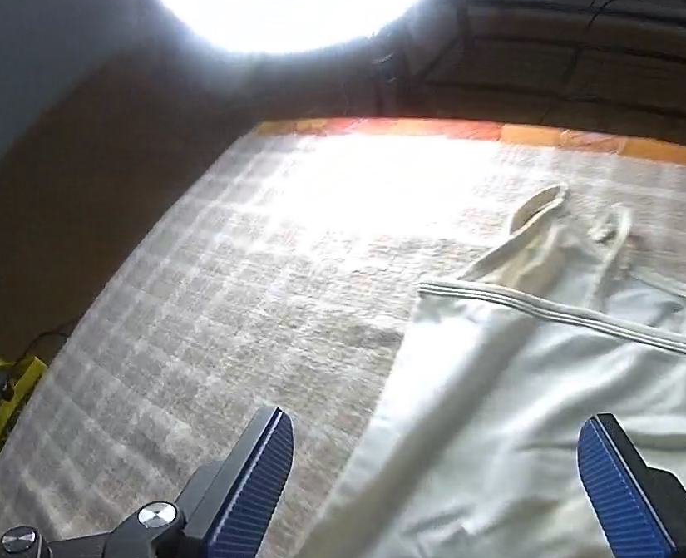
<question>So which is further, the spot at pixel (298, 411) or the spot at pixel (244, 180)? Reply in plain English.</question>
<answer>It would be the spot at pixel (244, 180).</answer>
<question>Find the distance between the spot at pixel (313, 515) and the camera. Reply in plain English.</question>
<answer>Its depth is about 9.9 inches.</answer>
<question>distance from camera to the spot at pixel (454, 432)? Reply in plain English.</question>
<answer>About 9.9 inches from the camera.</answer>
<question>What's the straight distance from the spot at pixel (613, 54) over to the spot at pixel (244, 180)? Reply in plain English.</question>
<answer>Roughly 36.0 inches.</answer>
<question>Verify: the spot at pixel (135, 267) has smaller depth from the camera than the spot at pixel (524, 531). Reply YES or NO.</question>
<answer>NO</answer>
